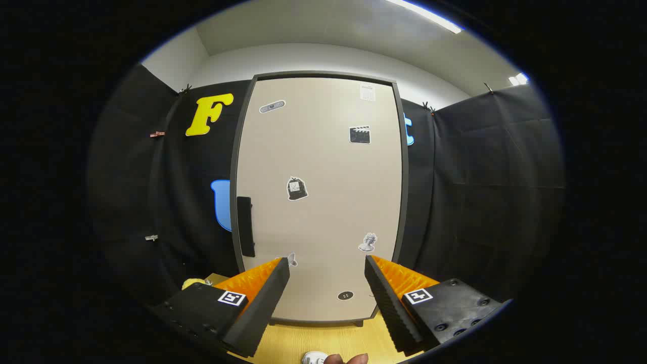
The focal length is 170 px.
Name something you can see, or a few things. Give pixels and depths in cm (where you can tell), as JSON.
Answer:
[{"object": "shoe cabinet", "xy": [323, 202], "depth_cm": 31.1}, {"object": "wooden floor", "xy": [323, 341]}, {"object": "white shoe", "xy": [314, 358]}, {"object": "dark handle", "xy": [245, 226], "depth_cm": 29.6}]

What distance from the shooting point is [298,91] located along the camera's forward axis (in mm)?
304

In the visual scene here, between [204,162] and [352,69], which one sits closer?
[204,162]

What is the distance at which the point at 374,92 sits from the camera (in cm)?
31.7

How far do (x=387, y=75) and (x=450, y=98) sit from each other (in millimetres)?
750

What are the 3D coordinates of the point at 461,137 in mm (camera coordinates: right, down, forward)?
(862, -377, 749)

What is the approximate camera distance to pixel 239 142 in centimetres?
29.5

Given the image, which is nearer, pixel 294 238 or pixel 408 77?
pixel 294 238

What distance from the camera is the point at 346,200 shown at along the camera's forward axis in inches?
12.39

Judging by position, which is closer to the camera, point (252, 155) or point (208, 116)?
point (252, 155)

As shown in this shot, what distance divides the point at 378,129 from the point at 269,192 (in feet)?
0.880

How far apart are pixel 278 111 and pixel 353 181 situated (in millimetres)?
228

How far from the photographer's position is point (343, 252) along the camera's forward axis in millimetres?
316

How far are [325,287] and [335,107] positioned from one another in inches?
17.94

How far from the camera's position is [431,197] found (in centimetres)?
98.6

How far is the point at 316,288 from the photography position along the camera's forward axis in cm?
31.4

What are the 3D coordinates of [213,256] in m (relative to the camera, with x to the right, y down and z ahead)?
(-0.658, 0.448, 0.716)

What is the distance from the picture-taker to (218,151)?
73.1cm
